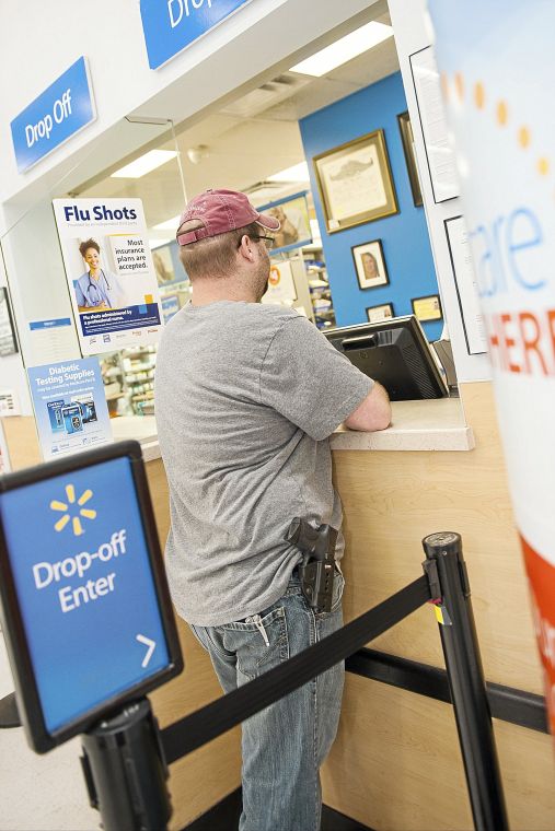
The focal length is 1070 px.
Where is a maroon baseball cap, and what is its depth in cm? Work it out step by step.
Location: (221, 215)
Opposite edges: (180, 219), (274, 217)
Size in the image = sqrt((274 - 180)^2 + (219 - 217)^2) = 94 px
True size: about 22.4 cm
Distance from the camera = focal length * true size / size in the image = 1070 * 22.4 / 94 = 255.0 cm
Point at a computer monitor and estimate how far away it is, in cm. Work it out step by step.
Location: (393, 357)
Opposite edges: (331, 329), (448, 390)
Size in the image = sqrt((448 - 331)^2 + (390 - 329)^2) = 132 px
True size: about 36.8 cm
Distance from the camera = focal length * true size / size in the image = 1070 * 36.8 / 132 = 298.3 cm
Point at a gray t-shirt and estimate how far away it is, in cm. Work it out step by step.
Location: (245, 449)
Opposite edges: (226, 622), (263, 305)
Size in the image = sqrt((263 - 226)^2 + (622 - 305)^2) = 319 px
True size: about 72.2 cm
Distance from the camera = focal length * true size / size in the image = 1070 * 72.2 / 319 = 242.2 cm
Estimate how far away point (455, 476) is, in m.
2.474
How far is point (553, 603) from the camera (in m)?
1.626
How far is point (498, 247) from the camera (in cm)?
158.3
